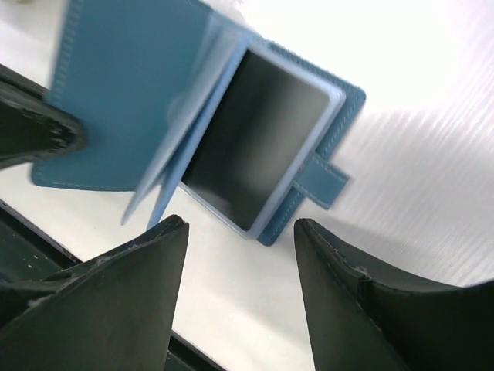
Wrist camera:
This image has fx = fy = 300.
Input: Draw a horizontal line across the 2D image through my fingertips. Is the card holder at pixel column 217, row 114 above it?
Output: Yes
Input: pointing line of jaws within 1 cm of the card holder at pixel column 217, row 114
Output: No
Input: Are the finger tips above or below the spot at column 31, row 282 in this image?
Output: Above
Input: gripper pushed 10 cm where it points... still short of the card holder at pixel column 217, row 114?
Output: No
